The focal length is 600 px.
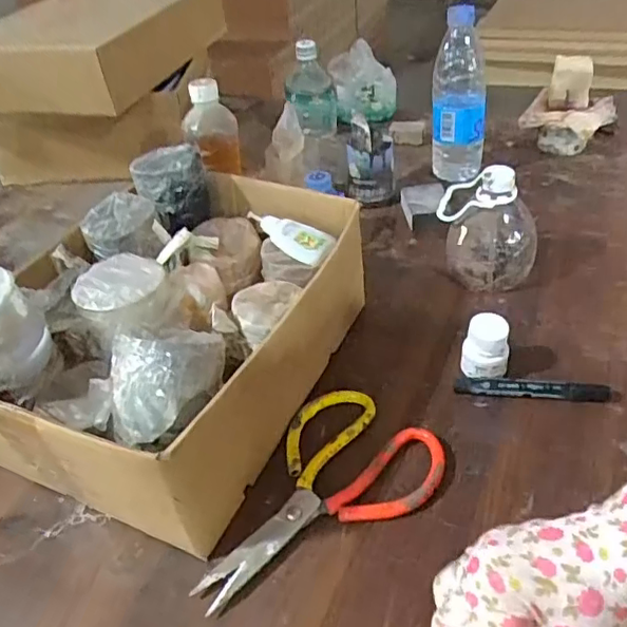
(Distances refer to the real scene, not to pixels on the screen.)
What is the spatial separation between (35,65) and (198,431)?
57.4cm

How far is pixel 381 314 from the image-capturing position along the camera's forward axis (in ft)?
2.037

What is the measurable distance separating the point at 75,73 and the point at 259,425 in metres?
0.517

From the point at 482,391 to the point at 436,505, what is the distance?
119 millimetres

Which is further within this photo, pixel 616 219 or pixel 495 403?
pixel 616 219

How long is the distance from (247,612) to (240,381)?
0.512ft

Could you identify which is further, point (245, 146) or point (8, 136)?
point (245, 146)

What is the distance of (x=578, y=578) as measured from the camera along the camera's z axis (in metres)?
0.302

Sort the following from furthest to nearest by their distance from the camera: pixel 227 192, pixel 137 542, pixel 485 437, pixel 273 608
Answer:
pixel 227 192, pixel 485 437, pixel 137 542, pixel 273 608

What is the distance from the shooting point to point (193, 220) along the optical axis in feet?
1.958

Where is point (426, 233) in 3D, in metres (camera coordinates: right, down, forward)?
(0.137, -0.096, 0.722)

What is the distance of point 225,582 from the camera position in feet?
1.354

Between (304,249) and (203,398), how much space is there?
196 millimetres

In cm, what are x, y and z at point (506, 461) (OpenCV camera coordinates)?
(15.5, 11.9, 48.0)

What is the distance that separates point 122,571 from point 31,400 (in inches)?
5.56

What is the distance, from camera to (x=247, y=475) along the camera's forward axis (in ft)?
1.518

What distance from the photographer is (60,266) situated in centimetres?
53.2

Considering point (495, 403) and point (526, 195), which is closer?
point (495, 403)

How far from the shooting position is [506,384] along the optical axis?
0.515 metres

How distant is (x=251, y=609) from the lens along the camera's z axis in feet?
1.331

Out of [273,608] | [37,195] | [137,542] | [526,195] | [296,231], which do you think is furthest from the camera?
[37,195]

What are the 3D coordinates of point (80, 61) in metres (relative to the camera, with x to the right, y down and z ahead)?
(-0.273, -0.296, 0.701)

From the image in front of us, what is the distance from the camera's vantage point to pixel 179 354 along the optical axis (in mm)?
387
